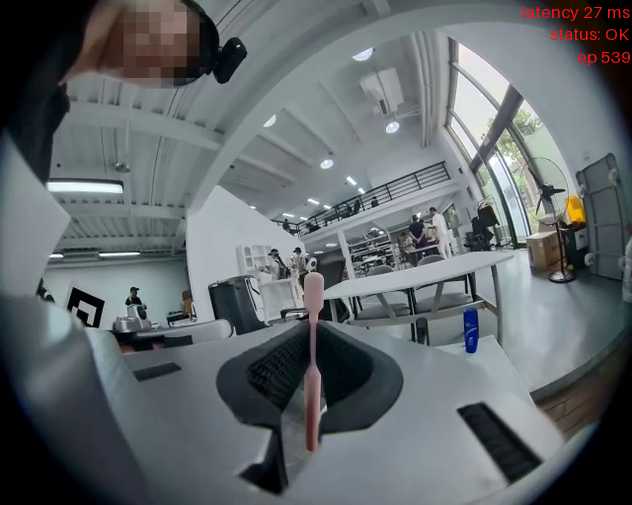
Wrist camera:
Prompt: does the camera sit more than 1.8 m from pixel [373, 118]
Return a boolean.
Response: true

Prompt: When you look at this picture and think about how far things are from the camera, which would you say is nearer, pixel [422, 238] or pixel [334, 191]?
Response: pixel [422, 238]

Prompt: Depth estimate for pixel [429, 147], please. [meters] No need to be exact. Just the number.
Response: 4.1

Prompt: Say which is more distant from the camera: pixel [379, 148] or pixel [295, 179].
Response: pixel [295, 179]

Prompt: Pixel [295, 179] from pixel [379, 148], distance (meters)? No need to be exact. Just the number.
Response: 4.0

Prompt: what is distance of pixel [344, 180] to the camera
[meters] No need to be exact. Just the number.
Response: 5.9

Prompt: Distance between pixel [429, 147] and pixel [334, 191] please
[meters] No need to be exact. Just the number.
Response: 4.3

